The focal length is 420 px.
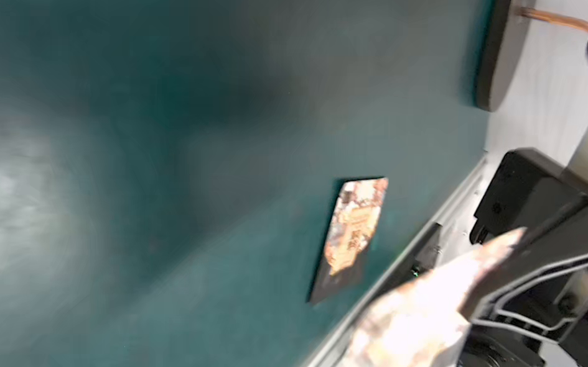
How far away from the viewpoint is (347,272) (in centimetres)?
33.5

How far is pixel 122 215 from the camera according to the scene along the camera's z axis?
0.156m

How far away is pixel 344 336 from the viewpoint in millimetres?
387

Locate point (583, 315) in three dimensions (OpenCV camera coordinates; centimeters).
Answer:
(14.3, 6.1, 18.8)

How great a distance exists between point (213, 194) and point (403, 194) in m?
0.241

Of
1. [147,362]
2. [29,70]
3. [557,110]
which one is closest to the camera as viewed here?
[29,70]

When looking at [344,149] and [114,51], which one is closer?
[114,51]

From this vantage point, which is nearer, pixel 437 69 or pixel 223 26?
pixel 223 26

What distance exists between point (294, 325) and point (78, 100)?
210 millimetres

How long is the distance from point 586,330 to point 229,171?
18.6 cm

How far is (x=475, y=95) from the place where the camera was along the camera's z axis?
1.527 ft

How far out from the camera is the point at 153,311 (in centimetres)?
18.3

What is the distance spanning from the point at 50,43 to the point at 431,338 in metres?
0.156

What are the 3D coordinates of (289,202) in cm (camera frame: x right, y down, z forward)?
(-0.1, 1.0, 23.7)

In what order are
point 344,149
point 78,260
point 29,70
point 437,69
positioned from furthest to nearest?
point 437,69 → point 344,149 → point 78,260 → point 29,70

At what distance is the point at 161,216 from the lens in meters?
0.169

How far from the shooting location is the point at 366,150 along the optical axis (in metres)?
0.292

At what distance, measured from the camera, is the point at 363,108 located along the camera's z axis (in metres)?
0.270

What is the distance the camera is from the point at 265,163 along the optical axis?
20.9 centimetres

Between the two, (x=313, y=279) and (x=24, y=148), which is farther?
(x=313, y=279)

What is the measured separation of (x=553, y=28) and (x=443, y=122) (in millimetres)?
273

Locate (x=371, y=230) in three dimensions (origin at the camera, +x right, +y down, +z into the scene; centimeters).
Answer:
(6.7, 3.7, 34.5)

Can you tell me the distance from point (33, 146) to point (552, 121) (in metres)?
0.643
